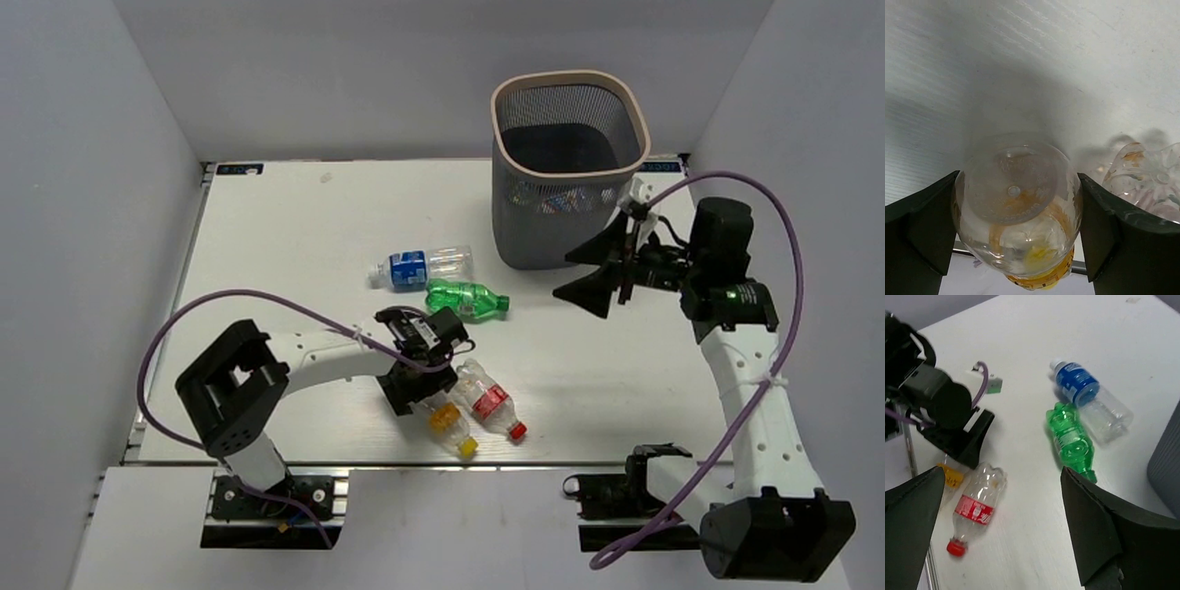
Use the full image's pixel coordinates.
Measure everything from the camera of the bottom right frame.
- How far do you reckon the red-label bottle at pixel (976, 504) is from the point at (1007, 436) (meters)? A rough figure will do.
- 0.17 meters
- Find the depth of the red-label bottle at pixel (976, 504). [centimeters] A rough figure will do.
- 38 centimeters
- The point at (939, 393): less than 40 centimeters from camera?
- yep
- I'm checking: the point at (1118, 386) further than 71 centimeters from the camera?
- nope
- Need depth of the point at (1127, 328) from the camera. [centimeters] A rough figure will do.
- 60 centimeters
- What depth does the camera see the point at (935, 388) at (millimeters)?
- 252 millimeters
